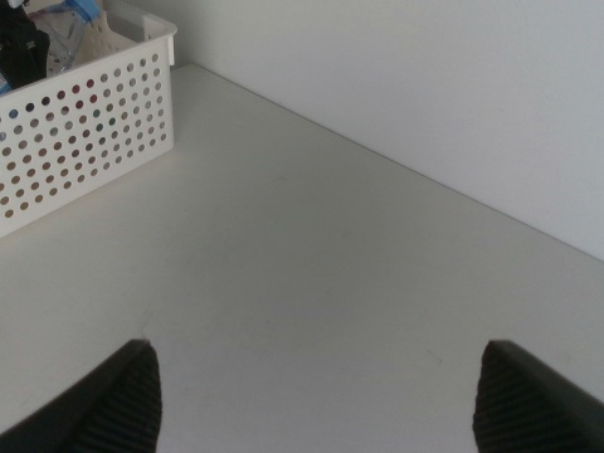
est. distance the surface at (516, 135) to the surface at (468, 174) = 7.5 centimeters.
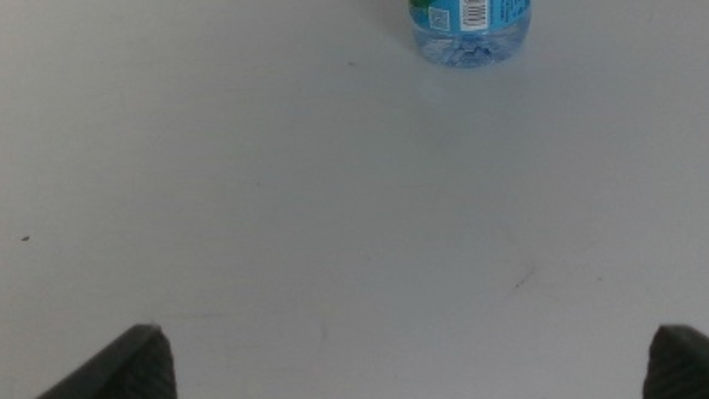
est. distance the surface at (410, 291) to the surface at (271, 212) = 8.0 centimeters.
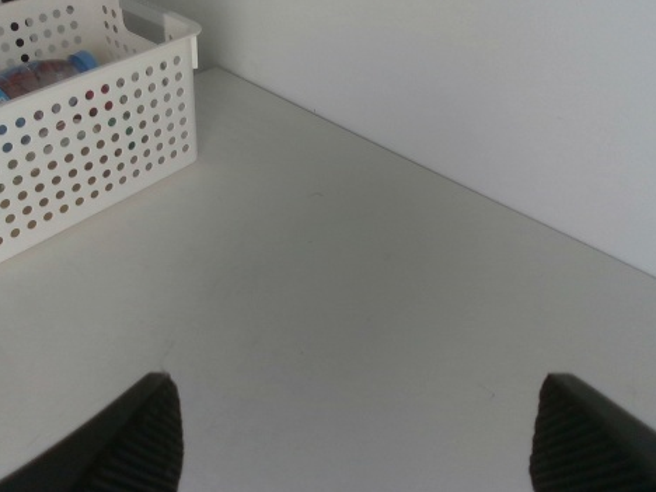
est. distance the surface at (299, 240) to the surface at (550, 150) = 25.0 centimeters.
